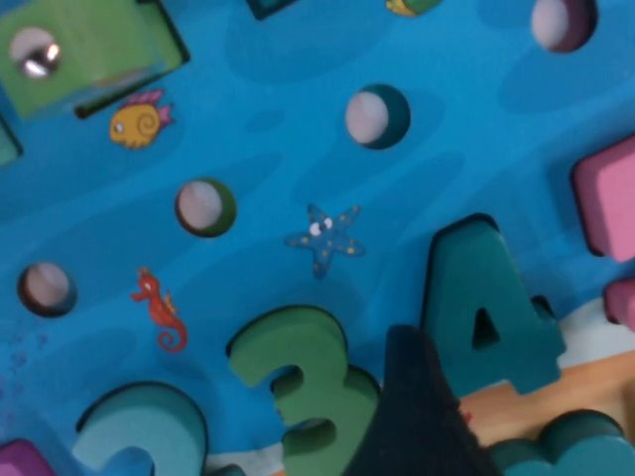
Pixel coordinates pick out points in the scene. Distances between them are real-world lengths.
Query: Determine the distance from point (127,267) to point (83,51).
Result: approximately 5.3 centimetres
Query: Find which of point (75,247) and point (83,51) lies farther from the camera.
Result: point (75,247)
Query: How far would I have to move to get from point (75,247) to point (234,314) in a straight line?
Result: approximately 3.6 centimetres
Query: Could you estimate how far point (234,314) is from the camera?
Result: approximately 12.9 centimetres
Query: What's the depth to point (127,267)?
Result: approximately 12.7 centimetres
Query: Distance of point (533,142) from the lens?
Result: approximately 11.9 centimetres
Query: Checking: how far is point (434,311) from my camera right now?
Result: approximately 12.4 centimetres
